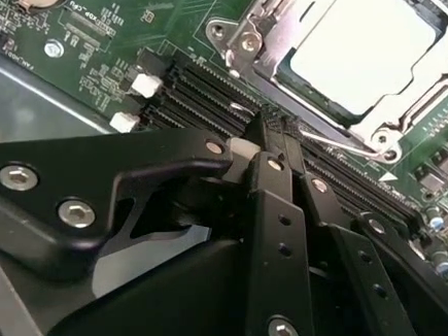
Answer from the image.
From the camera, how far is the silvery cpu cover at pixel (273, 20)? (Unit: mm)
approximately 149 millimetres

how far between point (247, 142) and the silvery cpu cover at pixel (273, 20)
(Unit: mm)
approximately 50 millimetres

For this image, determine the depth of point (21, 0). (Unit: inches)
approximately 6.1 inches

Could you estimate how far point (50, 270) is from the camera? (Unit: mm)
approximately 69 millimetres

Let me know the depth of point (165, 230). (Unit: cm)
approximately 10.6 centimetres

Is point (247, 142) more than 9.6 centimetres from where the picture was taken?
yes

